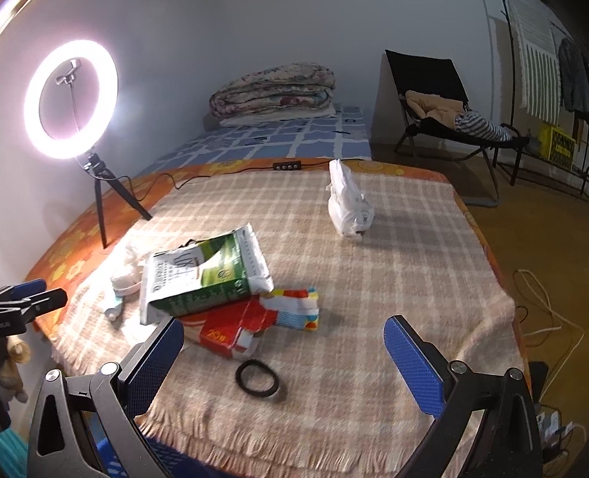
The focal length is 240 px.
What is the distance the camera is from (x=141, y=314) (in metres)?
0.201

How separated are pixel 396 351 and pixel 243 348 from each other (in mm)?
153

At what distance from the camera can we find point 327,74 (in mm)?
1032

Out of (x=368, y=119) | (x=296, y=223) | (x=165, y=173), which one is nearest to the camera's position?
(x=296, y=223)

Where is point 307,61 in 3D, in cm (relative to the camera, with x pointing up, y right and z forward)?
(124.9, 10.3, 133.0)

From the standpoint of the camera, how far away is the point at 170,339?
87 mm

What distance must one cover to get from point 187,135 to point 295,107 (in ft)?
2.095

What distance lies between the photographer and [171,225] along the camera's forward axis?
41.0cm

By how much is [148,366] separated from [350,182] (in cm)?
27.9

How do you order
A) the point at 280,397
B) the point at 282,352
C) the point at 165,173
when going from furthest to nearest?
1. the point at 165,173
2. the point at 282,352
3. the point at 280,397

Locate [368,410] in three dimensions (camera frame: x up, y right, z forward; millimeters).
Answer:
(-146, 66, 158)

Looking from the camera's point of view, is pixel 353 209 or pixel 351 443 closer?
pixel 351 443

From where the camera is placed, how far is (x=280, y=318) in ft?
0.769

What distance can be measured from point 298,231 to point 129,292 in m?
0.267

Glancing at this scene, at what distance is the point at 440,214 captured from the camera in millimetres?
365

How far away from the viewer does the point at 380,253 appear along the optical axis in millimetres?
305

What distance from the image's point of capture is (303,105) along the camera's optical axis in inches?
45.92

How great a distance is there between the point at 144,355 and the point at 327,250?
27.1 cm

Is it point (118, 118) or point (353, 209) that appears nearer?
point (353, 209)

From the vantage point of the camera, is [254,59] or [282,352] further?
[254,59]

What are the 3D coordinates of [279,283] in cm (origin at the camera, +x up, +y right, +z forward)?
(-5.3, -1.8, 27.9)

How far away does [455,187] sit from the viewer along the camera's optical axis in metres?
1.077

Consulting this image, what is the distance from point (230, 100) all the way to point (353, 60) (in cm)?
92.1
